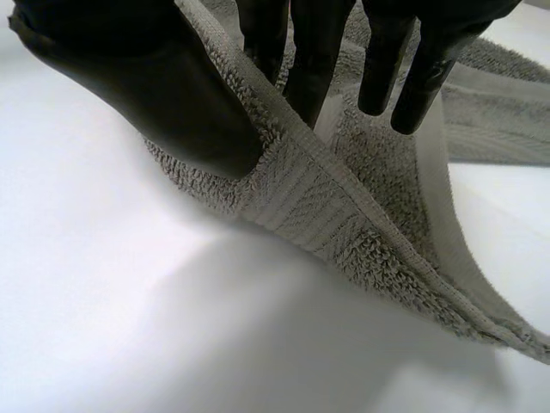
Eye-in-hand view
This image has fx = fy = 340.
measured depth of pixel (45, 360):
0.156 metres
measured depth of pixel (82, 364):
0.156 metres
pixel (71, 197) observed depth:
0.195 metres
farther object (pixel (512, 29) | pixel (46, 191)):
pixel (512, 29)
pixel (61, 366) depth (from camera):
0.155 metres
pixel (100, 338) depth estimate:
0.162 metres
